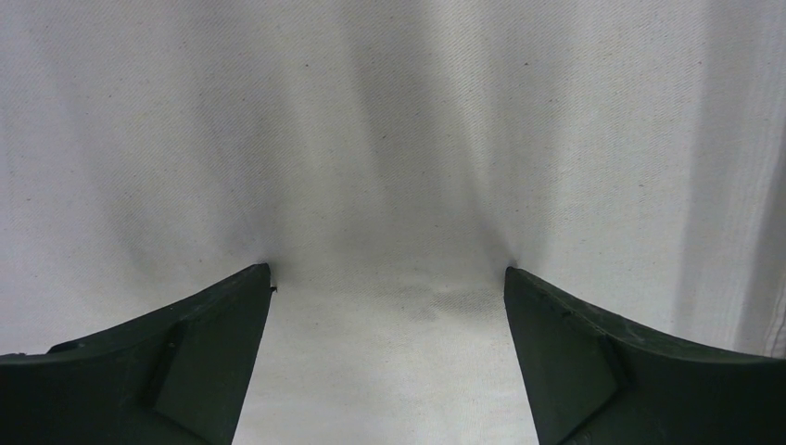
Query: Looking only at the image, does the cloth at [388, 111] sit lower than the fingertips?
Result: No
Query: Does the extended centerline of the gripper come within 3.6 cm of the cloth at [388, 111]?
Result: No
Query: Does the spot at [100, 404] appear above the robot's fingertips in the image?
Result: No
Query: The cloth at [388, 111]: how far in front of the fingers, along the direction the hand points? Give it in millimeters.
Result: 20 mm
